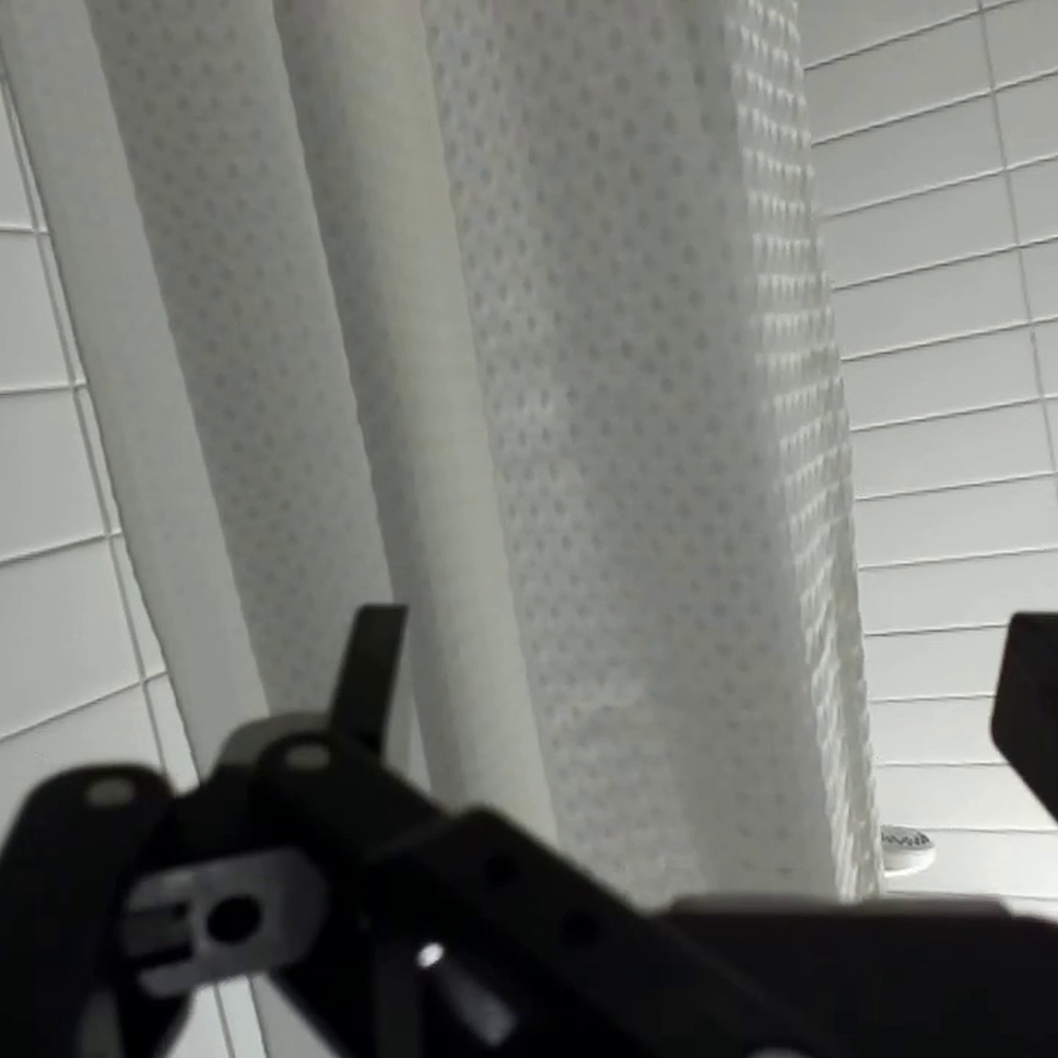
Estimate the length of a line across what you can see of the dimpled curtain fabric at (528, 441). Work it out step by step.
True span ≈ 22.5 cm
Opposite edges: (112, 472), (844, 419)
Span in pixels = sqrt((844 - 112)^2 + (472 - 419)^2) = 734 px
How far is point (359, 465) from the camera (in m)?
0.286
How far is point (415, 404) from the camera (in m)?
0.283
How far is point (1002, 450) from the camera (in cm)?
111.1
